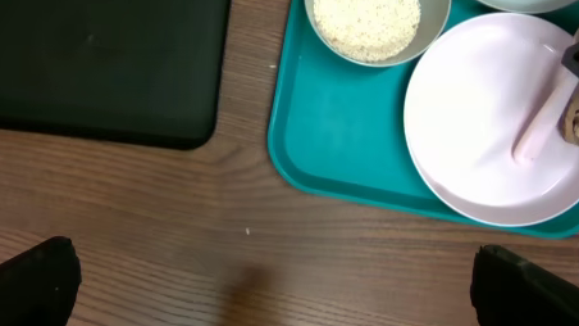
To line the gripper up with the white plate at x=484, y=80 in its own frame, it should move 191 millimetres right and 69 millimetres down.
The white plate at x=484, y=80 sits 349 millimetres from the gripper's fingertips.
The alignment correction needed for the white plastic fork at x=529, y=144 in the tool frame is 230 millimetres right and 119 millimetres down.
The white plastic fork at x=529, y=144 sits 363 millimetres from the gripper's fingertips.
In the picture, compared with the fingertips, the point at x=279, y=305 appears lower.
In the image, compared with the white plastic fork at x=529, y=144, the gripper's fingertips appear lower.
